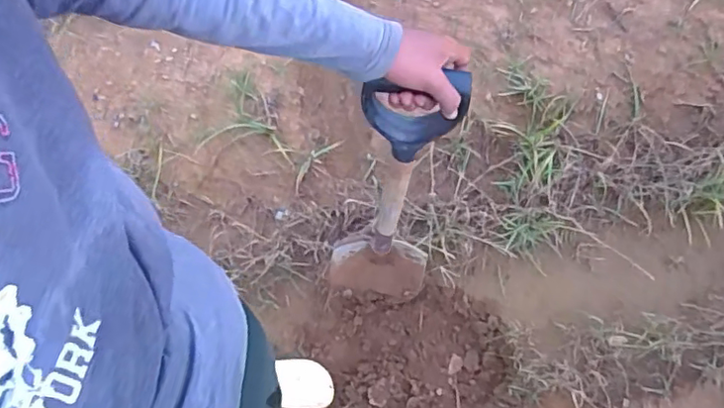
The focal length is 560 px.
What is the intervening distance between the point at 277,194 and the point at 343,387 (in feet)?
1.675

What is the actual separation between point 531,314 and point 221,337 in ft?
3.430

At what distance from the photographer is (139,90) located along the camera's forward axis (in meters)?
1.453

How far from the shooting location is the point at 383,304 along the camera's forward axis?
144.0 cm

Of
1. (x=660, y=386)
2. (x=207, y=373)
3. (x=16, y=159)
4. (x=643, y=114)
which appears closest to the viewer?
(x=16, y=159)

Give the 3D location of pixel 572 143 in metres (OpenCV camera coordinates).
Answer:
(0.557, -0.161, 1.437)

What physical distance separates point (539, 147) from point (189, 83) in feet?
3.011

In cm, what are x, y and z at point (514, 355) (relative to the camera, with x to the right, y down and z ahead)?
(38.1, 37.2, 138.8)

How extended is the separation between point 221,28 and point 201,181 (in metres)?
1.006

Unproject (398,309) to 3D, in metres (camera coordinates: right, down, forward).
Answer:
(0.095, 0.266, 1.442)

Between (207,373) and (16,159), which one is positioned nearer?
(16,159)

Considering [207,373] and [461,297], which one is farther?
[461,297]

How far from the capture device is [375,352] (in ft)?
4.690

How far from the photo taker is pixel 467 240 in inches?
56.35

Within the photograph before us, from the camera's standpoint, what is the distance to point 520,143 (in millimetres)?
1421

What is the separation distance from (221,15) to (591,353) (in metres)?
1.251

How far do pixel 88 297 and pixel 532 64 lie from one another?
130.5 cm

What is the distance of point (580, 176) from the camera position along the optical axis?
143.3 centimetres

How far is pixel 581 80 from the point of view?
143.6 centimetres

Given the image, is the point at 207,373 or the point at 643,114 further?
the point at 643,114

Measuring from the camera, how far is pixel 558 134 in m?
1.427

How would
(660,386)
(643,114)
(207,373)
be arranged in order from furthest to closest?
1. (643,114)
2. (660,386)
3. (207,373)

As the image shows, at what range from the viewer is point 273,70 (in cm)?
143.6
